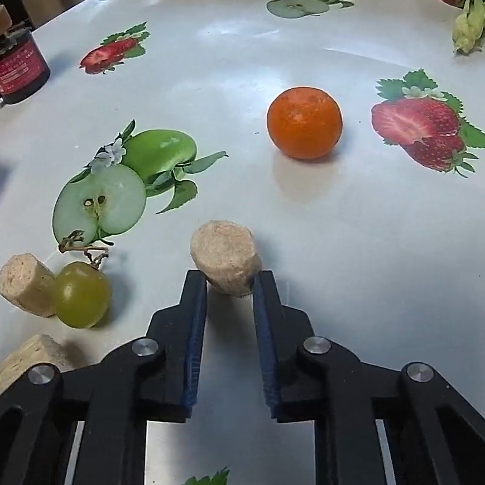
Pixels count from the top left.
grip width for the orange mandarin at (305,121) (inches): 1.4
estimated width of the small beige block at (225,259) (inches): 0.9
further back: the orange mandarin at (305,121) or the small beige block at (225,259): orange mandarin
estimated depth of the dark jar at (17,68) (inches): 10.1
